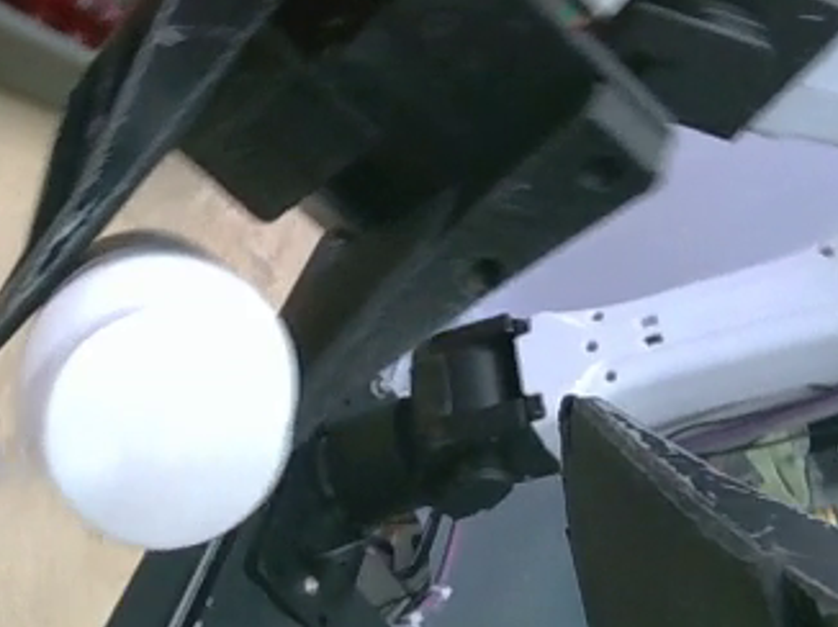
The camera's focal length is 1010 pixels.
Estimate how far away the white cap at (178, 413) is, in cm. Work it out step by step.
Real span: about 4.9 cm
Edges: (59, 294), (264, 499)
Span in the image = sqrt((264 - 59)^2 + (499 - 294)^2) = 290 px
Distance from the camera = focal length * real span / span in the image = 1010 * 4.9 / 290 = 17.1 cm
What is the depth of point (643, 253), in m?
0.793
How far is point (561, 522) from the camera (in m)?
0.819
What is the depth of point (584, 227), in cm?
20.2
